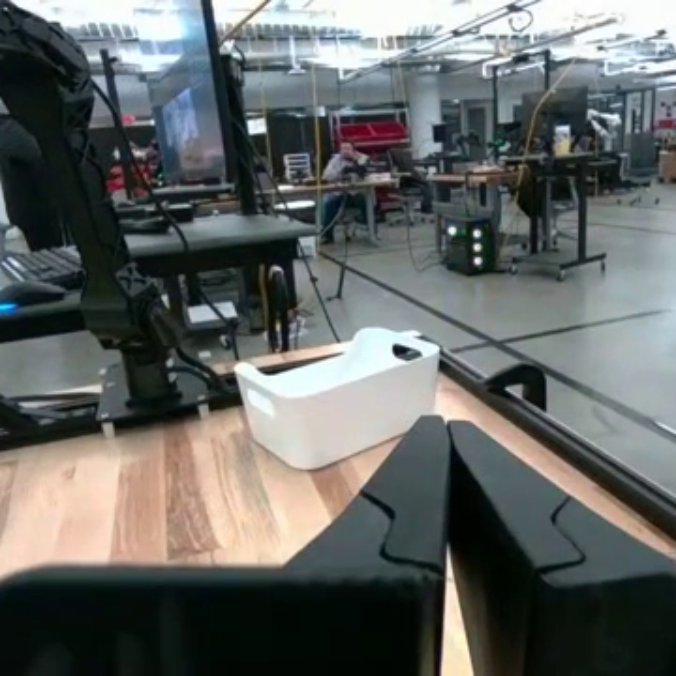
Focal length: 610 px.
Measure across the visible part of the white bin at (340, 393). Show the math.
Real size ≈ 21.3 cm
Opposite edges: (246, 424), (438, 371)
Apparent size = sqrt((438 - 246)^2 + (424 - 371)^2) = 199 px
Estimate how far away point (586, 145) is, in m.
4.671
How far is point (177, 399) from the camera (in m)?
0.738
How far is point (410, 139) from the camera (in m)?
5.594
